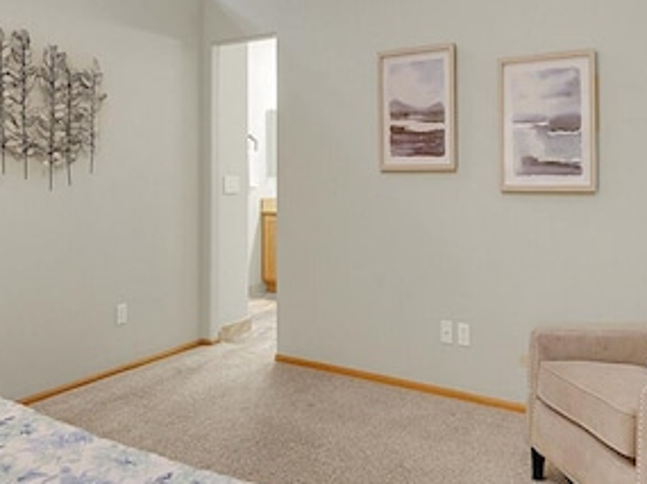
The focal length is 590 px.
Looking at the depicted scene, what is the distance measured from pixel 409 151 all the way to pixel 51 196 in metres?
2.03

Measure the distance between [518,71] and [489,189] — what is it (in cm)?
64

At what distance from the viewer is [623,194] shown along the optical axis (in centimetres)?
274

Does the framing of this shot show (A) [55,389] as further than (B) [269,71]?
No

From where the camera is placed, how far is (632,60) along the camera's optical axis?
2628 mm

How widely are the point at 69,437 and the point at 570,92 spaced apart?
2528 millimetres

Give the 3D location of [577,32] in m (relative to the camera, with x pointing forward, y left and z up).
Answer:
(2.75, -1.27, 1.05)

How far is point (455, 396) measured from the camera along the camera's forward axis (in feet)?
11.0

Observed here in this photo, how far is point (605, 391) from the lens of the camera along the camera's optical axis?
2035mm

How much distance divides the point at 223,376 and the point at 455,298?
1.50 meters

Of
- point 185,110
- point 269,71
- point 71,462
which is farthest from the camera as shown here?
point 269,71

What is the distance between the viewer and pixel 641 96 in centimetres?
264

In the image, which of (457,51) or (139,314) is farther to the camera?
(139,314)

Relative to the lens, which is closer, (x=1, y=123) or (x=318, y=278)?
(x=1, y=123)

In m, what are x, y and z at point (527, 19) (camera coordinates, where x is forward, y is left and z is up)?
(2.88, -1.07, 1.17)

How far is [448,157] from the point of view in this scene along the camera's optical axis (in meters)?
3.20

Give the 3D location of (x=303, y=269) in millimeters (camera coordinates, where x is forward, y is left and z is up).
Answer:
(3851, 117, -137)

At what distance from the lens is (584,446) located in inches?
83.0

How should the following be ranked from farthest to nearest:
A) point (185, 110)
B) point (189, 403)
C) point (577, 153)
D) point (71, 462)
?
1. point (185, 110)
2. point (189, 403)
3. point (577, 153)
4. point (71, 462)

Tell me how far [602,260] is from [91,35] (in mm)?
3076

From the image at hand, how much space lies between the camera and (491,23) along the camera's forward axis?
9.80 feet

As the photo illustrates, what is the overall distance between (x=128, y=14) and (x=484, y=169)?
2.38 m

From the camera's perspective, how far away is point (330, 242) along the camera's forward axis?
3.72 metres
